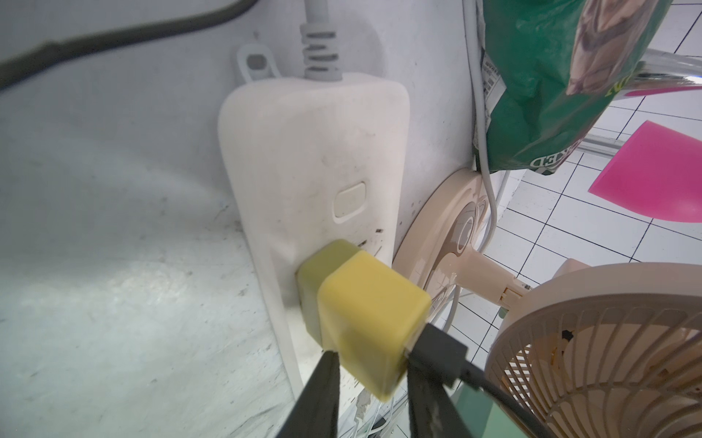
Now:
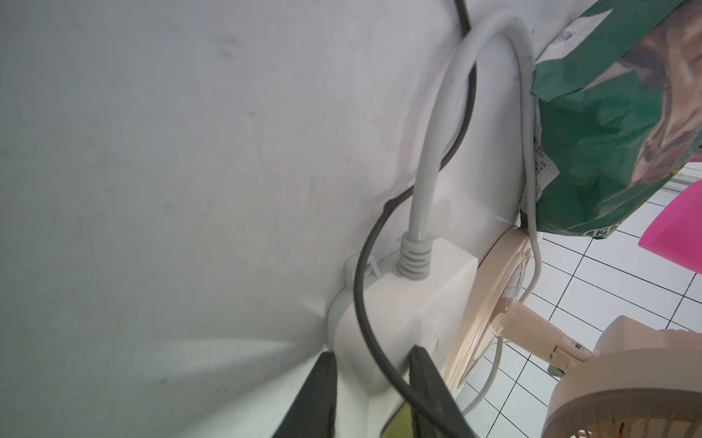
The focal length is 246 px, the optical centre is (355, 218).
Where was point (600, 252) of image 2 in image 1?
[561, 219]
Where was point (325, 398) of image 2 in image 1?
on the gripper
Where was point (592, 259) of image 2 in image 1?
[554, 227]
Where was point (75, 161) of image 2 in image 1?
out of view
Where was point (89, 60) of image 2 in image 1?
out of view
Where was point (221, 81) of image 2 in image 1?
out of view
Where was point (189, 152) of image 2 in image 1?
out of view
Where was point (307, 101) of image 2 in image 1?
out of view
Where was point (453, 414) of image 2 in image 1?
on the gripper
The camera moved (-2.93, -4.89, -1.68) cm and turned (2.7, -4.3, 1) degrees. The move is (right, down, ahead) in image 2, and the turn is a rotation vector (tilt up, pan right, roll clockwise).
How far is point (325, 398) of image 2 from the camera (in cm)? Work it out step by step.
In image 1: it moves with the camera, so can't triangulate
Depth: about 7.2 cm
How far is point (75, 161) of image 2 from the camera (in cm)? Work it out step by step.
In image 1: out of view, so can't triangulate
Depth: about 3.4 cm
